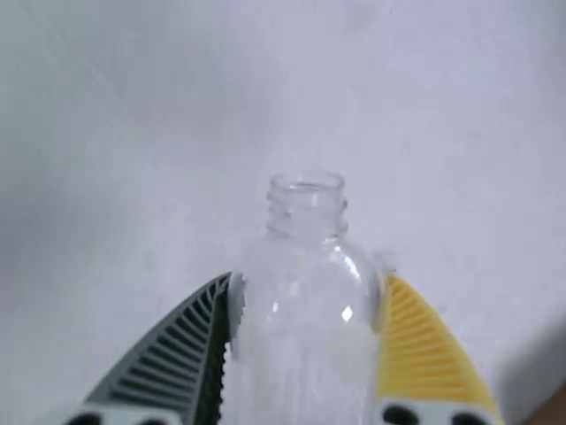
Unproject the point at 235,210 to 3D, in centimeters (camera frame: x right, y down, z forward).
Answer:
(-2.7, -0.1, 21.5)

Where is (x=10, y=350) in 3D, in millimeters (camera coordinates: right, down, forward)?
(-133, 66, 192)

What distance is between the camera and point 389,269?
0.742 feet

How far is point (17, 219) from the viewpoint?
0.197 meters

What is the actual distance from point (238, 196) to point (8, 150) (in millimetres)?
117

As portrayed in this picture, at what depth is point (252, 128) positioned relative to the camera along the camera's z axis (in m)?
0.221

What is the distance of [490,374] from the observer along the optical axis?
0.232m

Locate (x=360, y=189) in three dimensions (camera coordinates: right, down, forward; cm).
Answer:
(4.3, -1.3, 22.8)

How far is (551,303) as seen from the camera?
244 millimetres

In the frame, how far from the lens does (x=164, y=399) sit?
0.080 metres

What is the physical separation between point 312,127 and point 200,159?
0.066 m

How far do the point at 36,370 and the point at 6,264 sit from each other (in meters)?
0.054

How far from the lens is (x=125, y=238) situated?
8.02 inches

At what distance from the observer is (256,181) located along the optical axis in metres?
0.218

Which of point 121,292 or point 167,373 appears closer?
point 167,373

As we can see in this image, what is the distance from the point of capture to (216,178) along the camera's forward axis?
215mm

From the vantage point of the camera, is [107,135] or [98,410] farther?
[107,135]

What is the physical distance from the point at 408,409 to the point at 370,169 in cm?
16.9

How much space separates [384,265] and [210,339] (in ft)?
0.487

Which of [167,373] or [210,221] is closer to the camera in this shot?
[167,373]

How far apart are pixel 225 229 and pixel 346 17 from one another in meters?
0.144
